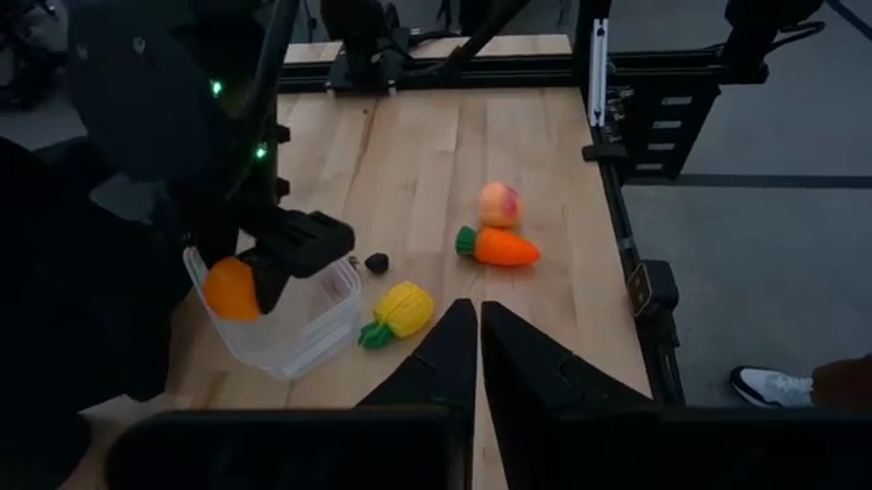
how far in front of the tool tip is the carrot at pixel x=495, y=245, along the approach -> 14.0 in
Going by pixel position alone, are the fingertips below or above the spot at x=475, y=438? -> above
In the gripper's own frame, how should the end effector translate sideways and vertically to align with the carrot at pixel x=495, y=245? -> 1.9 in to the right and 4.2 in down
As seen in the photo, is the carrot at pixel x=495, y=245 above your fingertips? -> yes
